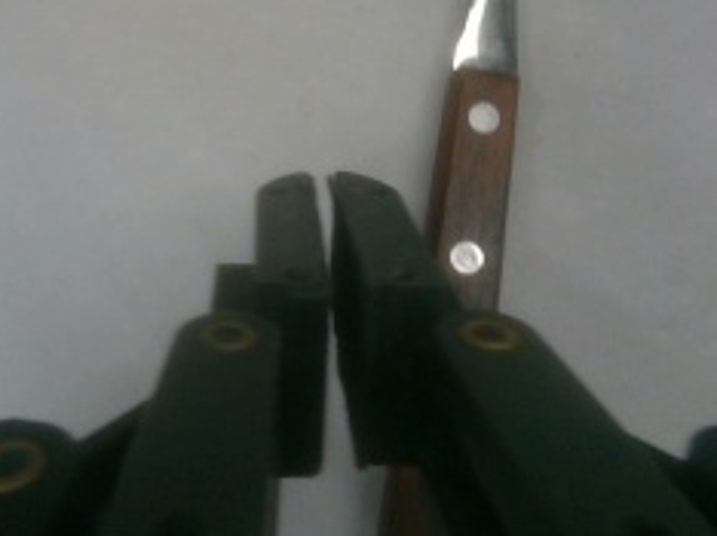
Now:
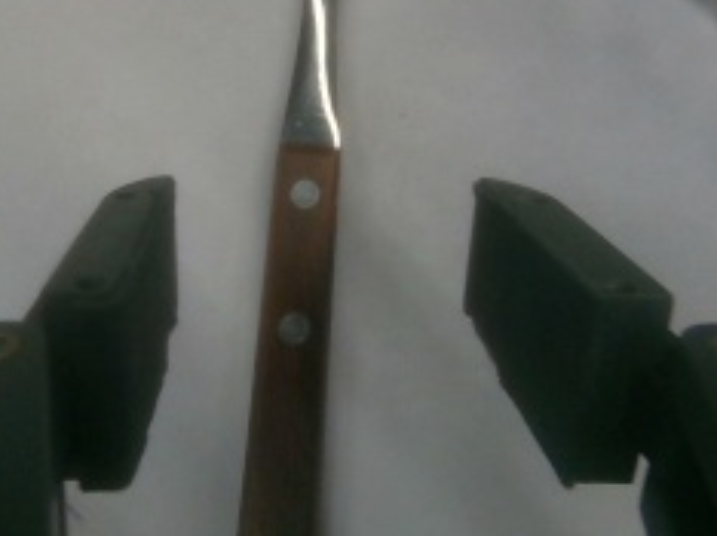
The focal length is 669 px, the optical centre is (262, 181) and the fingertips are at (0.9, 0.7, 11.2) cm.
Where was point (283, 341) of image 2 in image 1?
[454, 271]
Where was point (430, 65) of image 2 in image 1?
[611, 7]
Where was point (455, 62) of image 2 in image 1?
[637, 6]
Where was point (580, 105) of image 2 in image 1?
out of view
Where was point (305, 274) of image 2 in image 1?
[482, 200]
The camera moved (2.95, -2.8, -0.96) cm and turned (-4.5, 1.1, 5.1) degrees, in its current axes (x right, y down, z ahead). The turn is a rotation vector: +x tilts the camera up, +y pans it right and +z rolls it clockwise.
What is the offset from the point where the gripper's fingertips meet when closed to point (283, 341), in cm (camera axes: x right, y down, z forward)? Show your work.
In image 1: (454, 271)
Lens distortion: small
With the camera's turn undone = (454, 271) rotated by (4.5, -1.1, -5.1) degrees = (444, 201)
Shift in x = 444 − 283 = 161 px
Pixels from centre = 444 − 262 = 182 px
Depth = (focal length × move right − pixels from centre × move ahead) / shift = (669 × 2.95 − 182 × (-0.96)) / 161 = (1973.55 − (-174.72)) / 161 = 2148.27 / 161 = 13.3 cm
Right of the camera = (x − centre x) × depth / focal length = (283 − 262) × 13.3 / 669 = 0.4 cm
Down from the camera = (y − centre y) × depth / focal length = (341 − 181) × 13.3 / 669 = 3.2 cm
From the fingertips = (right, down, depth) − fingertips = (0.4, 3.2, 13.3) − (0.9, 0.7, 11.2) = (-0.5, 2.5, 2.1) cm
If I closed now, would that point be between the fingertips? no
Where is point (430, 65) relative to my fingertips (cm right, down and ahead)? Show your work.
In image 1: (611, 7)
Lens distortion: small
With the camera's turn undone = (611, 7) rotated by (4.5, -1.1, -5.1) degrees = (584, -79)
Shift in x = 584 − 430 = 154 px
Pixels from centre = 584 − 262 = 322 px
Depth = (focal length × move right − pixels from centre × move ahead) / shift = (669 × 2.95 − 322 × (-0.96)) / 154 = (1973.55 − (-309.12)) / 154 = 2282.67 / 154 = 14.8 cm
Right of the camera = (x − centre x) × depth / focal length = (430 − 262) × 14.8 / 669 = 3.7 cm
Down from the camera = (y − centre y) × depth / focal length = (65 − 181) × 14.8 / 669 = -2.6 cm
From the fingertips = (right, down, depth) − fingertips = (3.7, -2.6, 14.8) − (0.9, 0.7, 11.2) = (2.8, -3.3, 3.6) cm
If I closed now, would that point be between the fingertips? no
